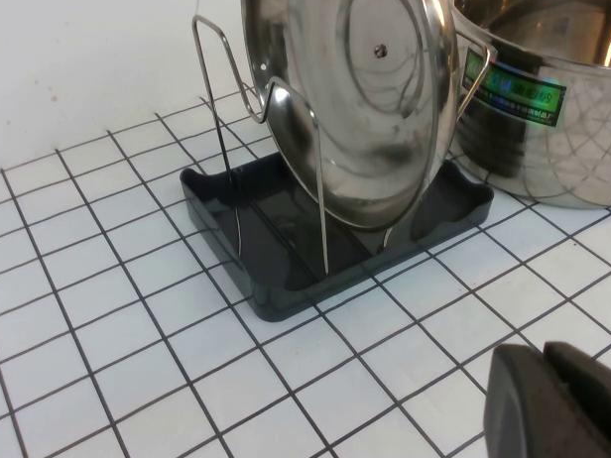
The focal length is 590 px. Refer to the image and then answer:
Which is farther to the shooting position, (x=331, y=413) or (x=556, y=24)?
(x=556, y=24)

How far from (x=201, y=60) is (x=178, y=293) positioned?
0.285 metres

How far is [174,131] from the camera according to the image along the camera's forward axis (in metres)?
0.566

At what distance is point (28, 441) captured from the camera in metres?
0.346

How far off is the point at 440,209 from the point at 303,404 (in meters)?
0.198

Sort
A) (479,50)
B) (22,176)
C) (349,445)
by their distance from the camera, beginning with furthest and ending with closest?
(22,176), (479,50), (349,445)

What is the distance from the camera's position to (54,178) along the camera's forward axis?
0.527m

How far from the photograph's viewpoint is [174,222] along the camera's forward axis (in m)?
0.474

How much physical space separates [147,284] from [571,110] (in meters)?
0.317

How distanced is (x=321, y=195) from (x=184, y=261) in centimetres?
11.4

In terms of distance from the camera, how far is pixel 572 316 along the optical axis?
38.6cm

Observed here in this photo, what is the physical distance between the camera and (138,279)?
0.432 meters

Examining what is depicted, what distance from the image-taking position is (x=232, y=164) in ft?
1.726

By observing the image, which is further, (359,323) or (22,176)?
(22,176)

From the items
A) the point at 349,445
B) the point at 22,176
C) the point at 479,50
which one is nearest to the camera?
the point at 349,445

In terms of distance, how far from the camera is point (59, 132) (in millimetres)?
562

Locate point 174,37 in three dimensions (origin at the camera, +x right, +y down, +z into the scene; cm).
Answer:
(-12.9, -18.9, 59.0)

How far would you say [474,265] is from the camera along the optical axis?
42.2cm

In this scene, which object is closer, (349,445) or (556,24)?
(349,445)

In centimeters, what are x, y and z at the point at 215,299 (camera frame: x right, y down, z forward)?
(-6.2, 4.9, 41.2)

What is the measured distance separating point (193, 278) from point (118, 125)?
229 mm

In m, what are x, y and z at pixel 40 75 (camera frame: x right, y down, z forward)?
(-0.234, -0.136, 0.530)

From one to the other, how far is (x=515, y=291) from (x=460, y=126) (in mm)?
153
